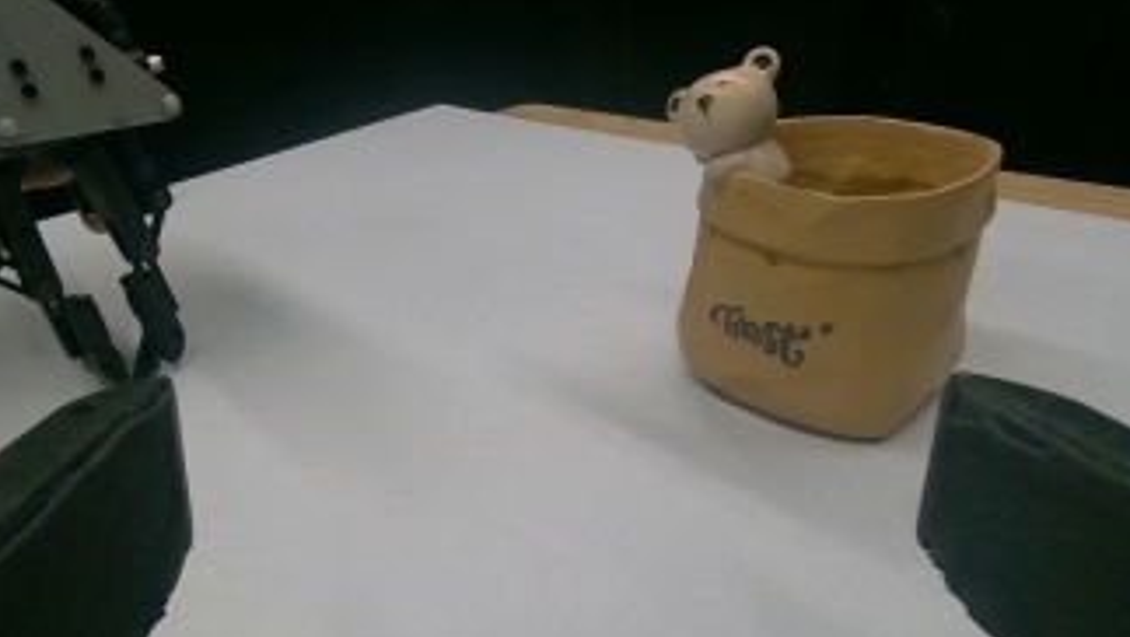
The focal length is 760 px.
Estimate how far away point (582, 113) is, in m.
0.680
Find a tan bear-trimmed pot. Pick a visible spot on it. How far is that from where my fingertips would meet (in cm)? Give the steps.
Where the fingertips would meet: at (541, 393), depth ≈ 11.2 cm
Tan bear-trimmed pot: at (834, 250), depth ≈ 19.9 cm
Forward = object depth − fingertip depth = 19.9 − 11.2 = 8.7 cm
Right of the fingertips ≈ 8.4 cm
Down from the fingertips ≈ -3.2 cm
Total distance = √(forward² + right² + down²) = √(8.7² + 8.4² + (-3.2)²) = 12.5 cm
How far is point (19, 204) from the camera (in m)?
0.286
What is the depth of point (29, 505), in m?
0.061
